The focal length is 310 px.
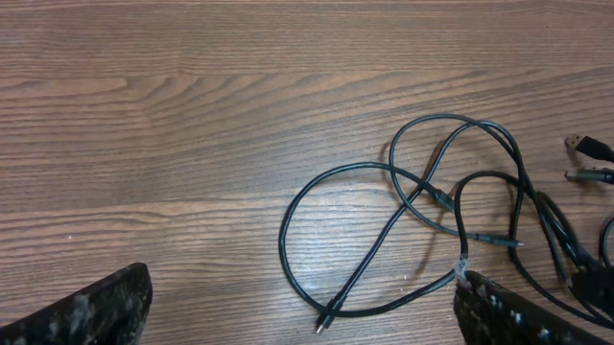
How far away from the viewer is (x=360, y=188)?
0.933 ft

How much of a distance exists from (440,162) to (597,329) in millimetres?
194

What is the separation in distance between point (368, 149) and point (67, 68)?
29.3 cm

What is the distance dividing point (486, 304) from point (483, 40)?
37.1 centimetres

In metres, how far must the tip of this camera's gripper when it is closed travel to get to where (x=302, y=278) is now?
0.168

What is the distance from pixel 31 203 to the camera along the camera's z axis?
24.9 centimetres

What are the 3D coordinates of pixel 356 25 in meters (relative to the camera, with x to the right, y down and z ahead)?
(0.053, -0.164, 0.343)

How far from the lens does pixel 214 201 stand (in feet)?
0.872

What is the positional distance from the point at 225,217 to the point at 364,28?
0.251 meters

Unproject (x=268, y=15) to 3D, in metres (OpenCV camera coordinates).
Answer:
(-0.043, -0.170, 0.334)

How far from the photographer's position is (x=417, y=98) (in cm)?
32.2

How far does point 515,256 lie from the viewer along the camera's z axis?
0.278 meters

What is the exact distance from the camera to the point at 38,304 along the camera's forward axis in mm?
228

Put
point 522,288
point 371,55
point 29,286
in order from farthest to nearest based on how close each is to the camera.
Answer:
point 371,55 → point 522,288 → point 29,286

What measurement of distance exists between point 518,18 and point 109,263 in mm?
504

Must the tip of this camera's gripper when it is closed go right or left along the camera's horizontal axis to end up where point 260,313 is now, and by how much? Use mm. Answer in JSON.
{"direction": "left", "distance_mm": 36}

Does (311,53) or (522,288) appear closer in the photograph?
(522,288)

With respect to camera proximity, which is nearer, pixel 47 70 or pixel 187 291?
pixel 187 291

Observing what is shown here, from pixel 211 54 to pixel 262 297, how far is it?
235 mm

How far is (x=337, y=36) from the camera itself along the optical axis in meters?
0.336

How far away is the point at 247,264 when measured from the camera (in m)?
0.253

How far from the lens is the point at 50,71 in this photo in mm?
286

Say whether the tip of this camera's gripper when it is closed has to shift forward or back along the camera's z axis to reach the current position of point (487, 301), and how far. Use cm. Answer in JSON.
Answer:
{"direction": "back", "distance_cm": 1.7}

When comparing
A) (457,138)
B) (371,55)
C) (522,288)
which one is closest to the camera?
(522,288)

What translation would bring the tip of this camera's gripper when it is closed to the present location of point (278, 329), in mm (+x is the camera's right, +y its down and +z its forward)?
(-22, 87, 146)

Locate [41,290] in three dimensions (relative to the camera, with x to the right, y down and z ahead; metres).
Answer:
(-0.199, 0.088, 0.231)

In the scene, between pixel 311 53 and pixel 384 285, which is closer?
pixel 384 285
